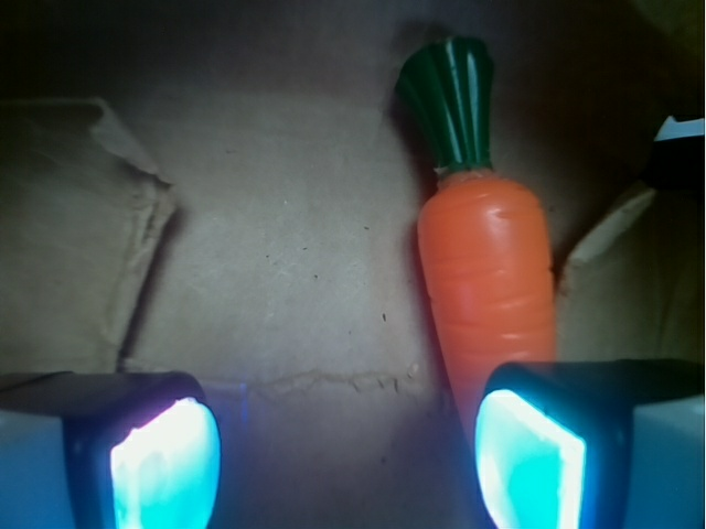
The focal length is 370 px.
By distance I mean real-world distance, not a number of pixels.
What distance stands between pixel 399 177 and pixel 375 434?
6.6 cm

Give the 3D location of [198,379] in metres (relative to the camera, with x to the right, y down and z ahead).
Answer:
(-0.031, 0.025, 0.081)

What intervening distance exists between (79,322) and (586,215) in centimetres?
13.3

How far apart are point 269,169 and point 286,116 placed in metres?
0.014

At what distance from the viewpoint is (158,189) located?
0.077 m

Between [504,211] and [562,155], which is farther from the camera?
[562,155]

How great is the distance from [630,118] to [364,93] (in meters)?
0.081

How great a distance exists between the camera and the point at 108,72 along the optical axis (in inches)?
3.10

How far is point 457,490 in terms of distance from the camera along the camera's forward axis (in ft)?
0.300

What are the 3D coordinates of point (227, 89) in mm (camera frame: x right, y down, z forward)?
(-26, -44, 86)

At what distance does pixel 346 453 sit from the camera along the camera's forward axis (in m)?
0.087

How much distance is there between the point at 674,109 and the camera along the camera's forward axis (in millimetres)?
96

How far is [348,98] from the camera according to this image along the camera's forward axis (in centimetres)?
9.2

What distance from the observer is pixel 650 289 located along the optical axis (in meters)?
0.105

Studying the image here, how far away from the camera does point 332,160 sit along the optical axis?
0.092 m

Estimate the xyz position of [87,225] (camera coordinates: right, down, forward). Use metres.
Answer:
(-0.053, -0.010, 0.075)

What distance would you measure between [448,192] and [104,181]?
2.91 inches

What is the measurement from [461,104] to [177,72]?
66 mm

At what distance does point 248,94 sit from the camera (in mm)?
87

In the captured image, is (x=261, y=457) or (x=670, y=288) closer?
(x=261, y=457)

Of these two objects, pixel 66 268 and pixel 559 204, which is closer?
pixel 66 268
